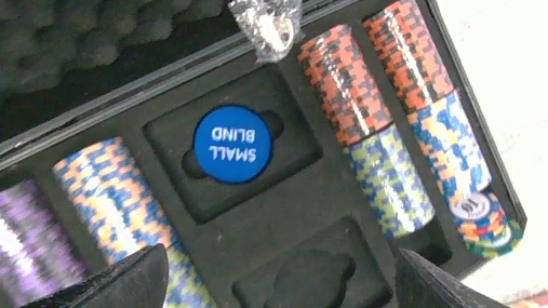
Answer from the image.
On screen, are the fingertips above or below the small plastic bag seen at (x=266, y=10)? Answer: below
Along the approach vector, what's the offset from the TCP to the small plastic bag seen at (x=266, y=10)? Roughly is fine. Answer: around 18 cm
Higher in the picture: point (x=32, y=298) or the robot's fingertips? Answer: the robot's fingertips
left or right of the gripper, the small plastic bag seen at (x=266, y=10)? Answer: left
